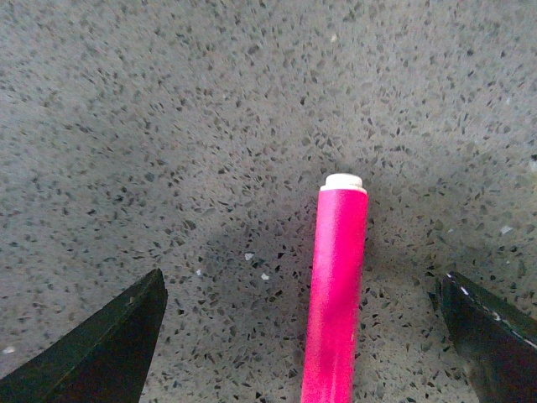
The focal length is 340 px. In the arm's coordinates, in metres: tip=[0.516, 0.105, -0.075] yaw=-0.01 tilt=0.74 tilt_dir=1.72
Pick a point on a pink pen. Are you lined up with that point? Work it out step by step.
Pink pen: pixel (333, 290)
Spot straight below the gripper: (297, 280)
Gap right in the picture ≈ 0.011 m
Gap up in the picture ≈ -0.003 m
Picture right, in the arm's axes = (cos(yaw), sin(yaw)) = (cos(-0.01), sin(-0.01)) = (1.000, -0.010)
Picture up, in the arm's axes = (-sin(yaw), cos(yaw)) = (0.010, 1.000)
Move = gap right · picture right + gap up · picture up = 0.011 · (1.000, -0.010) + (-0.003) · (0.010, 1.000) = (0.011, -0.003) m
Target = tip + move = (0.516, 0.105) + (0.011, -0.003) = (0.527, 0.102) m
Distance to move = √(0.011² + (-0.003)²) = 0.011 m
Lined up (within 0.02 m)? 0.011 < 0.02, so yes
